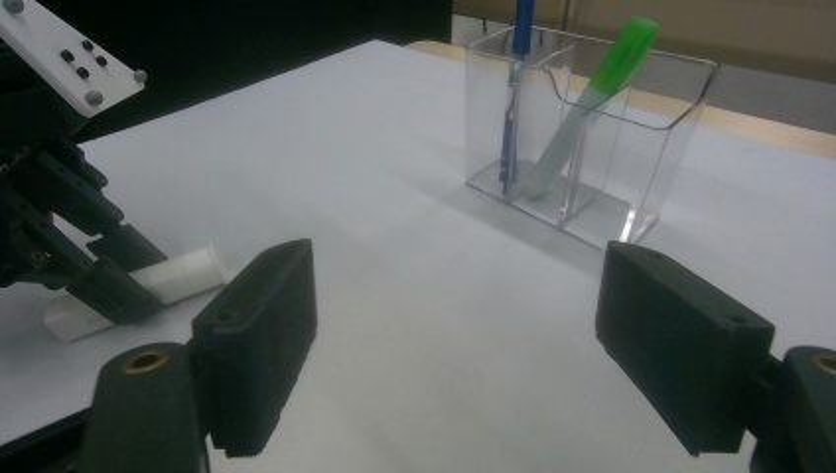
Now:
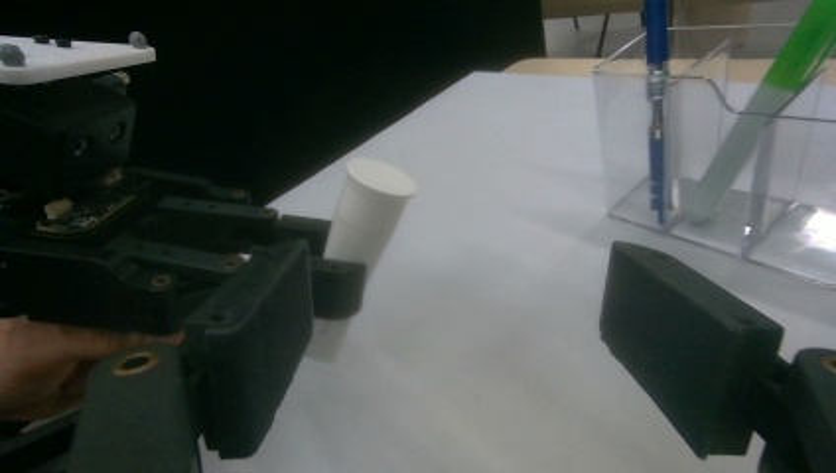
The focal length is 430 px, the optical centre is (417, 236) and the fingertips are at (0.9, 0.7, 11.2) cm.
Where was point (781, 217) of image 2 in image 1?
[593, 201]
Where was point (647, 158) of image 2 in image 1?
[501, 136]
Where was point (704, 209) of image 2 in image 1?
[539, 187]
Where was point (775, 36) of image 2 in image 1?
[603, 50]
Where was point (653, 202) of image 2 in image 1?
[501, 175]
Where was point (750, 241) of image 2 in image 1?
[565, 216]
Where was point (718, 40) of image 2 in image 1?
[566, 43]
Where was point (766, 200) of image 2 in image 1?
[578, 182]
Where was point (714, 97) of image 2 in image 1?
[553, 89]
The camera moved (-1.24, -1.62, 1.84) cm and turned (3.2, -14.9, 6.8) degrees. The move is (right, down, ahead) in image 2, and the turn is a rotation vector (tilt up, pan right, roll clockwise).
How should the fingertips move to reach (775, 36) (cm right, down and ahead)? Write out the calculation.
In image 1: (603, 50)
Lens distortion: small
With the camera's turn undone = (603, 50) rotated by (-3.2, 14.9, -6.8) degrees = (721, 21)
Parallax in x = 721 - 775 = -54 px
Pixels from centre = 721 - 417 = 304 px
Depth = (focal length * move right - pixels from centre * move ahead) / parallax = (430 * (-1.24) - 304 * 1.84) / (-54) = (-533.2 - 559.36) / (-54) = -1092.56 / (-54) = 20.2 cm
Right of the camera ≈ 17.0 cm
Down from the camera ≈ -9.5 cm
From the fingertips = (right, down, depth) - fingertips = (17.0, -9.5, 20.2) - (0.9, 0.7, 11.2) = (16.1, -10.2, 9.0) cm
Between the fingers? no
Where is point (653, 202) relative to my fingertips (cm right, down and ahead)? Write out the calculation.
In image 1: (501, 175)
Lens distortion: small
With the camera's turn undone = (501, 175) rotated by (-3.2, 14.9, -6.8) degrees = (618, 178)
Parallax in x = 618 - 653 = -35 px
Pixels from centre = 618 - 417 = 201 px
Depth = (focal length * move right - pixels from centre * move ahead) / parallax = (430 * (-1.24) - 201 * 1.84) / (-35) = (-533.2 - 369.84) / (-35) = -903.04 / (-35) = 25.8 cm
Right of the camera ≈ 14.3 cm
Down from the camera ≈ -2.1 cm
From the fingertips = (right, down, depth) - fingertips = (14.3, -2.1, 25.8) - (0.9, 0.7, 11.2) = (13.4, -2.8, 14.6) cm
Between the fingers? no
